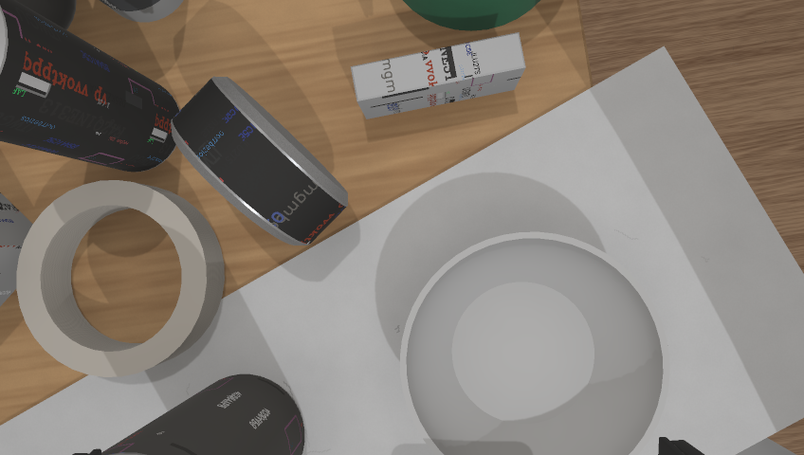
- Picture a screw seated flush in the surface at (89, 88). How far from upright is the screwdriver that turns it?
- 90°
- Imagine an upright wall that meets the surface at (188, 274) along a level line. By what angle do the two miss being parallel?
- 90°
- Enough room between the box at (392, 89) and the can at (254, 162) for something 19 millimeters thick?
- yes
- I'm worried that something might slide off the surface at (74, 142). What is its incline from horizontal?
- 90°
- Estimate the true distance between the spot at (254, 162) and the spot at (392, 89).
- 81 millimeters
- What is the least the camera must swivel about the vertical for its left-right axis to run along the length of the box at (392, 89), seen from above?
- 11°
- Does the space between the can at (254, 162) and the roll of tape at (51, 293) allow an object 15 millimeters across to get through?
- yes
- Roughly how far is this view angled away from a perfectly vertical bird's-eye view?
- 4°
